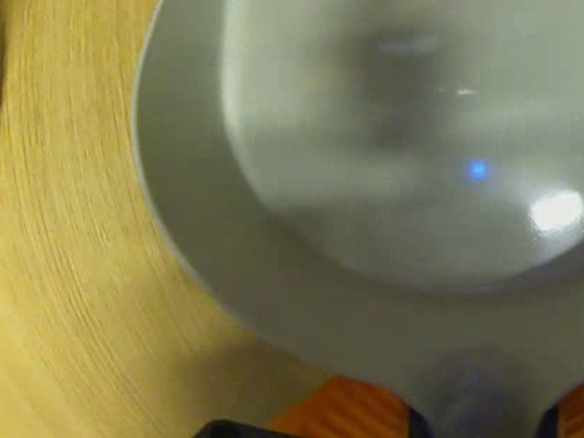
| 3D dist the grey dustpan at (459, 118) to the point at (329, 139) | 4.4 centimeters |
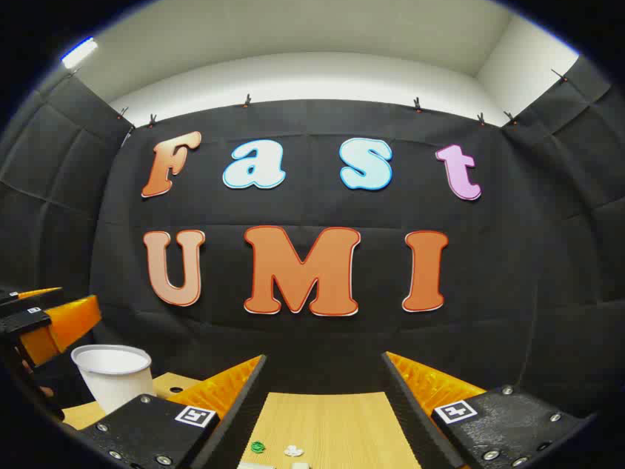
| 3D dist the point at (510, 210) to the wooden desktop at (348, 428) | 107.9 centimeters |
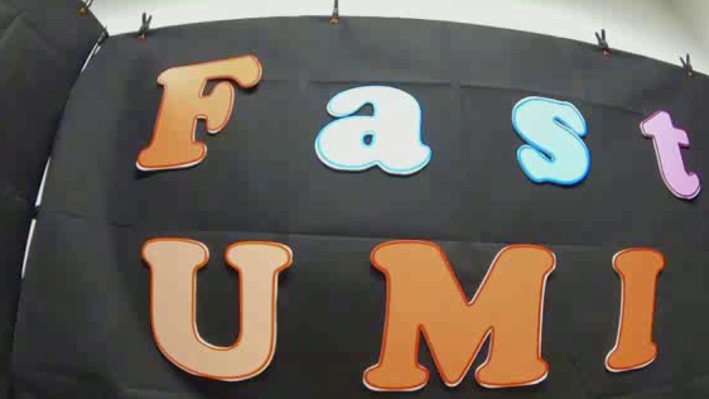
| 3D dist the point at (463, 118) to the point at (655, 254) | 55.3 centimeters |
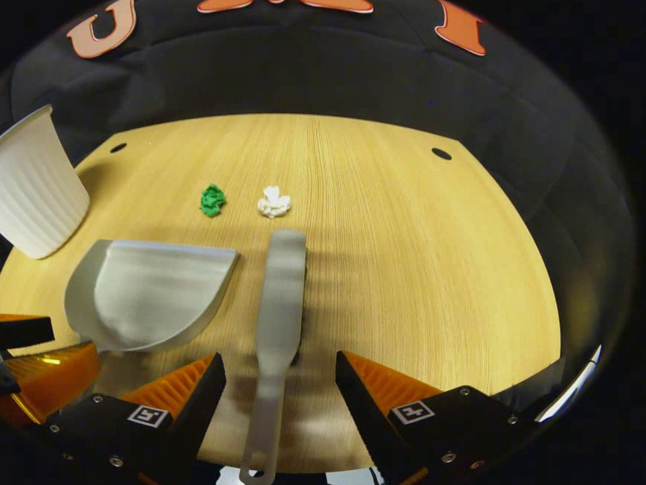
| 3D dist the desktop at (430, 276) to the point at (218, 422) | 26.7 centimeters |
